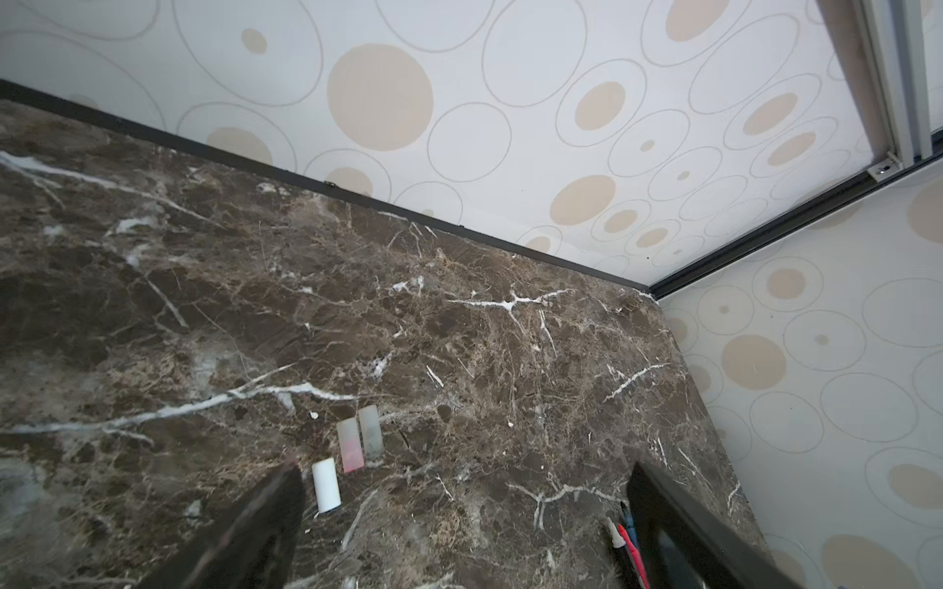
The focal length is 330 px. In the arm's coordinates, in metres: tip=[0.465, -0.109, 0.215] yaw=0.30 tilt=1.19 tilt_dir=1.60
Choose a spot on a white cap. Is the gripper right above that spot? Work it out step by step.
White cap: at (326, 484)
Where the gripper would land: (308, 525)
Error right in the picture ≈ 0.004 m
Error up in the picture ≈ 0.023 m
Picture right, in the arm's axes = (cos(yaw), sin(yaw)) = (cos(0.30), sin(0.30)) = (0.955, 0.296)
Picture up, in the arm's axes = (-sin(yaw), cos(yaw)) = (-0.296, 0.955)
Move = error right · picture right + error up · picture up = 0.004 · (0.955, 0.296) + 0.023 · (-0.296, 0.955) = (-0.003, 0.023) m
New position = tip + move = (0.465, -0.109) + (-0.003, 0.023) = (0.462, -0.086) m
Length of the move = √((-0.003)² + 0.023²) = 0.023 m
Lined up (within 0.02 m)? 0.023 ≥ 0.02, so no
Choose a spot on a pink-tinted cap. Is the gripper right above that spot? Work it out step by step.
Pink-tinted cap: at (350, 447)
Where the gripper would land: (308, 525)
Error right in the picture ≈ 0.016 m
Error up in the picture ≈ 0.048 m
Picture right, in the arm's axes = (cos(yaw), sin(yaw)) = (cos(0.30), sin(0.30)) = (0.955, 0.296)
Picture up, in the arm's axes = (-sin(yaw), cos(yaw)) = (-0.296, 0.955)
Move = error right · picture right + error up · picture up = 0.016 · (0.955, 0.296) + 0.048 · (-0.296, 0.955) = (0.001, 0.051) m
New position = tip + move = (0.465, -0.109) + (0.001, 0.051) = (0.466, -0.058) m
Length of the move = √(0.001² + 0.051²) = 0.051 m
Lined up (within 0.02 m)? 0.051 ≥ 0.02, so no
